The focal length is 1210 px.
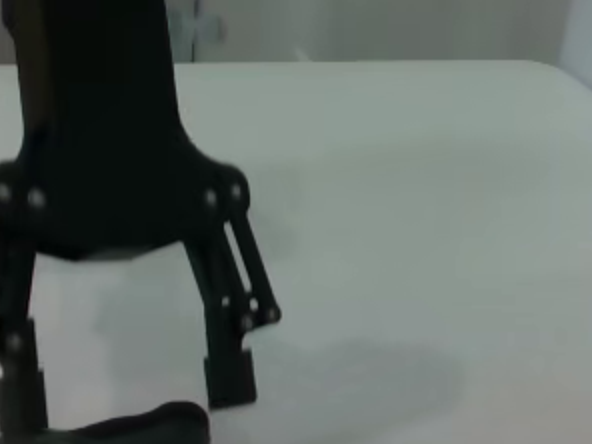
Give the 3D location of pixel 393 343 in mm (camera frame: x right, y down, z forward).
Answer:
(41, 51, 512)

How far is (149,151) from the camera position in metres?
0.350

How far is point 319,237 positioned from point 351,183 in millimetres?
65

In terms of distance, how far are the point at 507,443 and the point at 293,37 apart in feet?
4.155

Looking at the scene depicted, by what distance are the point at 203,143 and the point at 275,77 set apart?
0.116 metres

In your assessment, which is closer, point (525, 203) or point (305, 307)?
point (305, 307)

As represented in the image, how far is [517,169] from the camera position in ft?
2.247

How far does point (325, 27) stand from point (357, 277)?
41.76 inches

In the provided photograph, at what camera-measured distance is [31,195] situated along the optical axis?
13.15 inches

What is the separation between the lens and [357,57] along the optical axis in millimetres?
1499

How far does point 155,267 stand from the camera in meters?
0.544

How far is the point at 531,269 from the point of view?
585 millimetres

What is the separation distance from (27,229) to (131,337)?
0.545 feet

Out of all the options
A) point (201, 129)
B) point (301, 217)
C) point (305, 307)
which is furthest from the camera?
point (201, 129)

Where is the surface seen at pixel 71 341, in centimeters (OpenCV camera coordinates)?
(-8.9, 4.7, 48.7)

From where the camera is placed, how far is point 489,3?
47.81 inches

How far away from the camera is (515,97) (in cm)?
78.5

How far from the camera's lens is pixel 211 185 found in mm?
363

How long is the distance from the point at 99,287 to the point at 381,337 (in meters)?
0.122

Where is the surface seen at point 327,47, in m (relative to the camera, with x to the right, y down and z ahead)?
(0.041, -0.230, 1.577)

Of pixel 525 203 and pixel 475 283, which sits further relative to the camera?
pixel 525 203

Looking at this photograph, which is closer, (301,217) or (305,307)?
(305,307)

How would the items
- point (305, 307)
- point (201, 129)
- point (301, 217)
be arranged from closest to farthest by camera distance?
point (305, 307) < point (301, 217) < point (201, 129)
